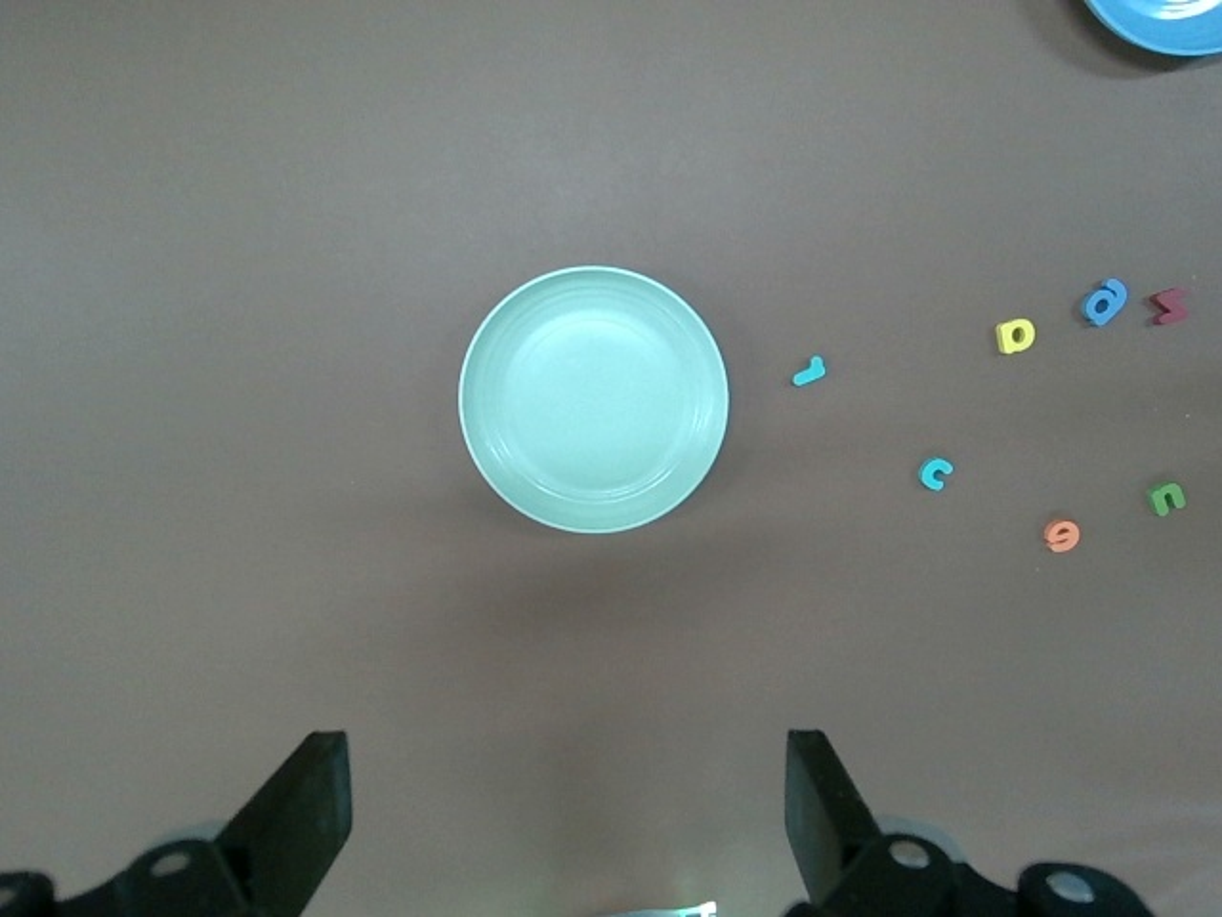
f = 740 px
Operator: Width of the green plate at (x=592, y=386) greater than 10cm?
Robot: yes
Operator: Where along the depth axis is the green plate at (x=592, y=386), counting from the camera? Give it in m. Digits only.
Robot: 0.559
